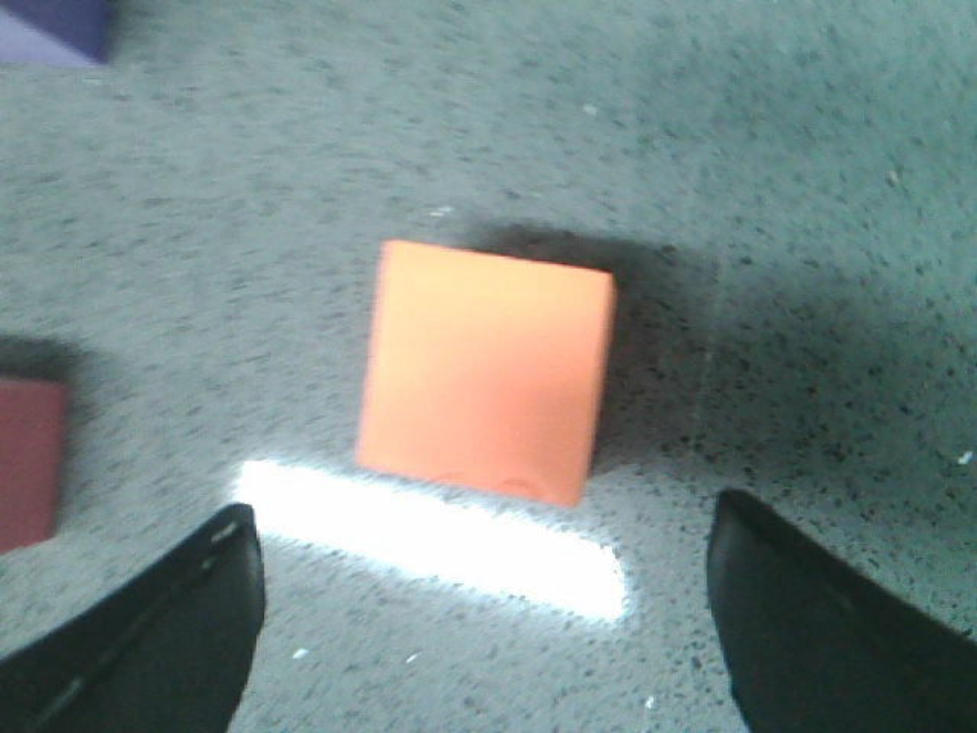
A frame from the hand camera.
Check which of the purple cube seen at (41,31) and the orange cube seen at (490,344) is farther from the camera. The purple cube.
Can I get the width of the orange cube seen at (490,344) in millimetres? About 59 mm.
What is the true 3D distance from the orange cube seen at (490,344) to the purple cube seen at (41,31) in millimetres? About 188 mm.
